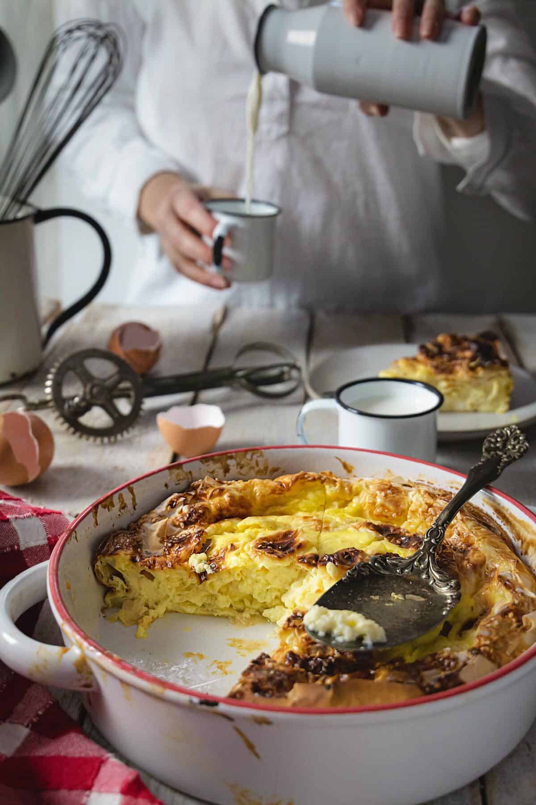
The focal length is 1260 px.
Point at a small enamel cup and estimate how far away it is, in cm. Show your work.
Pixel: (383, 416)
Endpoints: (301, 410), (436, 421)
Size in pixels = sqrt((436 - 301)^2 + (421 - 410)^2) = 135 px
True size ≈ 9.8 cm
Depth = focal length * true size / size in pixels = 1260 * 9.8 / 135 = 91.5 cm
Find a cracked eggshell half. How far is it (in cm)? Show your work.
Pixel: (191, 428)
Endpoints: (160, 431), (224, 423)
Size in pixels = sqrt((224 - 160)^2 + (431 - 423)^2) = 64 px
True size ≈ 5.0 cm
Depth = focal length * true size / size in pixels = 1260 * 5.0 / 64 = 98.4 cm
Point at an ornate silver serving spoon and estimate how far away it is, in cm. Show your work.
Pixel: (420, 571)
Endpoints: (345, 650), (522, 434)
Size in pixels = sqrt((522 - 345)^2 + (650 - 434)^2) = 279 px
True size ≈ 16.5 cm
Depth = focal length * true size / size in pixels = 1260 * 16.5 / 279 = 74.5 cm
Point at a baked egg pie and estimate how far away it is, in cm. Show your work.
Pixel: (461, 371)
Endpoints: (394, 362), (512, 384)
Size in pixels = sqrt((512 - 394)^2 + (384 - 362)^2) = 120 px
True size ≈ 10.0 cm
Depth = focal length * true size / size in pixels = 1260 * 10.0 / 120 = 105.0 cm
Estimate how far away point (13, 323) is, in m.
1.105
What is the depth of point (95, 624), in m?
0.781
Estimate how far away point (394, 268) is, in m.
1.399
